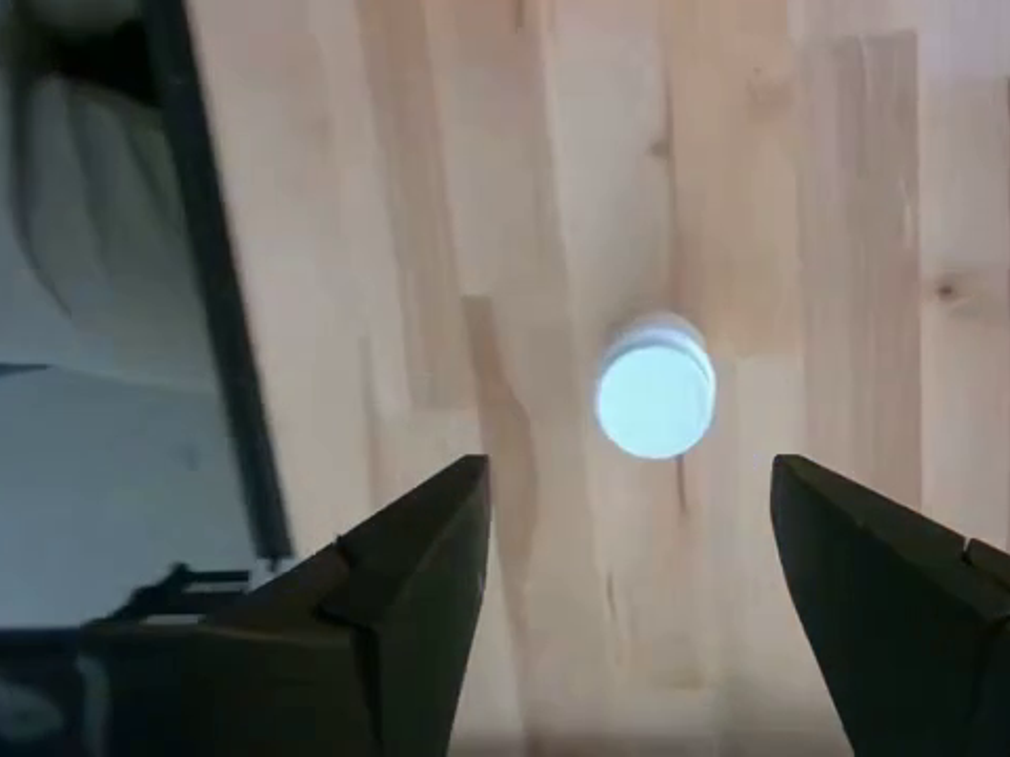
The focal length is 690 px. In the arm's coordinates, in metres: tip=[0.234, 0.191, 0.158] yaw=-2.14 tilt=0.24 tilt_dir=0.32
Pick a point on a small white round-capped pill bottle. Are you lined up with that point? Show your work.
Small white round-capped pill bottle: at (655, 396)
Going straight down, the gripper lands at: (676, 367)
Offset right in the picture ≈ -0.006 m
Offset up in the picture ≈ -0.010 m
Picture right, in the arm's axes = (cos(yaw), sin(yaw)) = (cos(-2.14), sin(-2.14)) = (-0.539, -0.842)
Picture up, in the arm's axes = (-sin(yaw), cos(yaw)) = (0.842, -0.539)
Move = offset right · picture right + offset up · picture up = -0.006 · (-0.539, -0.842) + (-0.010) · (0.842, -0.539) = (-0.005, 0.010) m
Target = tip + move = (0.234, 0.191) + (-0.005, 0.010) = (0.229, 0.201) m
Distance to move = √((-0.005)² + 0.010²) = 0.011 m
Lined up (within 0.02 m)? 0.011 < 0.02, so yes
